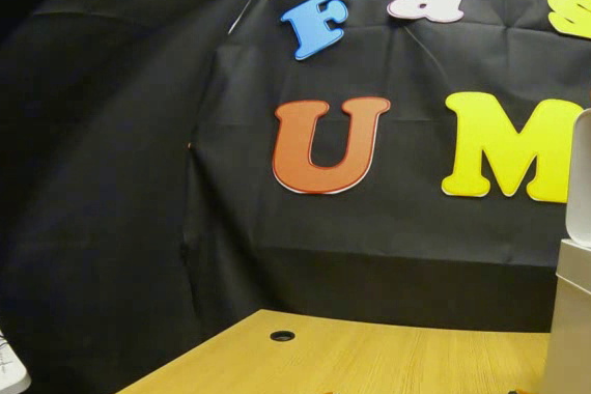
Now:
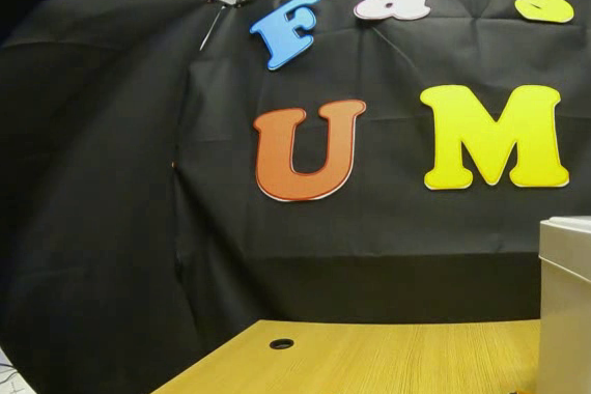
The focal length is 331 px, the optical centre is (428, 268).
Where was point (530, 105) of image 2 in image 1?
[553, 119]
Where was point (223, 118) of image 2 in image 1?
[245, 104]
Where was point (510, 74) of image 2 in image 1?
[537, 86]
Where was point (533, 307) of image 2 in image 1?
[541, 321]
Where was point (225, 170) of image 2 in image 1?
[242, 156]
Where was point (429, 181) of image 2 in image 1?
[446, 187]
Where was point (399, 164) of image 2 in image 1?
[418, 166]
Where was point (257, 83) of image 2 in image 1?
[282, 72]
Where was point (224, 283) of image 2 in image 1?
[228, 269]
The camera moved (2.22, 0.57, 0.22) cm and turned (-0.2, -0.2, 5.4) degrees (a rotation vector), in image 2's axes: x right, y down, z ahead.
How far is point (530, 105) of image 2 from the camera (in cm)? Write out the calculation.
In image 1: (553, 119)
Lens distortion: too large to triangulate
Depth by eye ≈ 67.7 cm
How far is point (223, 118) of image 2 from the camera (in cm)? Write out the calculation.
In image 1: (245, 104)
Lens distortion: too large to triangulate
Depth by eye ≈ 69.5 cm
